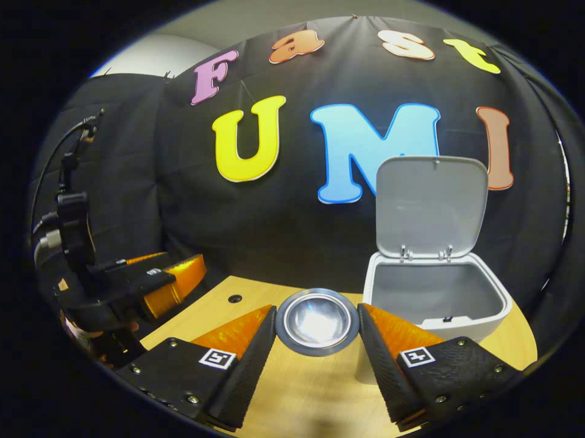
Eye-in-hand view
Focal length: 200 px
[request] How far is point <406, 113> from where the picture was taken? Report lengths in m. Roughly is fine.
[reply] From the lens, point <406, 113> is about 0.36 meters away.
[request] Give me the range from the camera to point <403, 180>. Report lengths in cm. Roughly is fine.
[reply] Point <403, 180> appears at a camera distance of 25 centimeters.
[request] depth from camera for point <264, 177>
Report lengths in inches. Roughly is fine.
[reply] Measured from the camera, point <264, 177> is 22 inches away.
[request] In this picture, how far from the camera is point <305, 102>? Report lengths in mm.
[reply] From the viewpoint of this photo, point <305, 102> is 462 millimeters away.
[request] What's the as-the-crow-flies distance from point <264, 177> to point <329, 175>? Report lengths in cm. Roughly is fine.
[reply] Straight-line distance, point <264, 177> to point <329, 175>: 20 centimeters.
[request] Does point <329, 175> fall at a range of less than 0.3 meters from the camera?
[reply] nope
